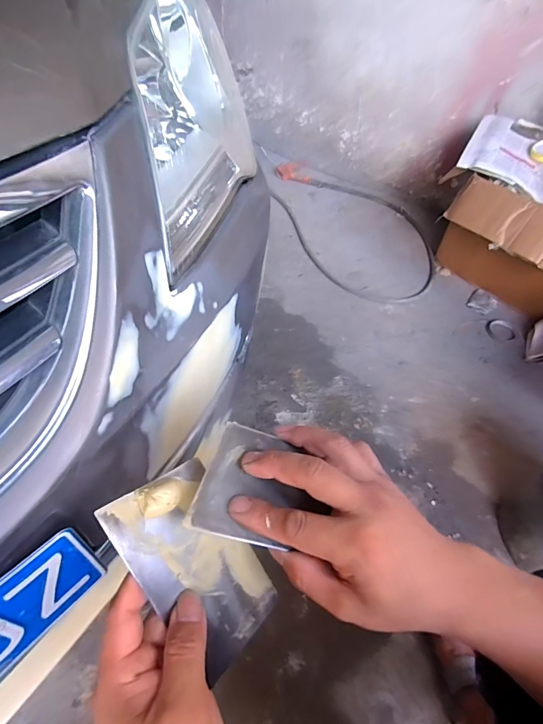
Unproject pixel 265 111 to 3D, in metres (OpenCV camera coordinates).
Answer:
(-0.030, -1.187, 1.807)

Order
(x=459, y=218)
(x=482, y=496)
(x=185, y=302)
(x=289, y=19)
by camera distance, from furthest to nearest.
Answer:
(x=289, y=19)
(x=459, y=218)
(x=482, y=496)
(x=185, y=302)

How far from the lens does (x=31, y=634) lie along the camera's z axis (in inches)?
13.21

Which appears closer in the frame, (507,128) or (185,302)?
(185,302)

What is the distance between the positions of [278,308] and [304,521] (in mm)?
960

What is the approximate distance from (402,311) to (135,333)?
1.00 m

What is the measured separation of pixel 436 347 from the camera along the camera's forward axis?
1097 mm

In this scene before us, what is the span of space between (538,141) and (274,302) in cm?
88.7

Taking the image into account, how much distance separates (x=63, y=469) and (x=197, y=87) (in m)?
0.59

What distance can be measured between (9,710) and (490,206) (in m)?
1.32

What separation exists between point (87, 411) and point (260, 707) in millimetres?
610

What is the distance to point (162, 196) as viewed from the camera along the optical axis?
0.38 m

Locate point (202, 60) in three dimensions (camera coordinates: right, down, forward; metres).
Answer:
(-0.103, -0.452, 0.572)

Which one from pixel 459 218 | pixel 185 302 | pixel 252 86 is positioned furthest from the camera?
pixel 252 86

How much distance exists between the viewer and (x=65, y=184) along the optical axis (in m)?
0.28

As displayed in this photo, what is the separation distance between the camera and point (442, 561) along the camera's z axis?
0.23 m

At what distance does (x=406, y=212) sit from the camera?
1.51 metres

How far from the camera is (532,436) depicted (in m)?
0.91

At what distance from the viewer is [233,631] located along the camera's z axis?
0.26 m

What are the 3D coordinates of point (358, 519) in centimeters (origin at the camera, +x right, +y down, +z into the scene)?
(5.0, 9.0, 21.9)

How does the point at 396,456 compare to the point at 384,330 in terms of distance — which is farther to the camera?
the point at 384,330

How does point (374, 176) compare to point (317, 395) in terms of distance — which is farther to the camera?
point (374, 176)

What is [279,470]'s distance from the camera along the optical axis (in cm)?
24.1
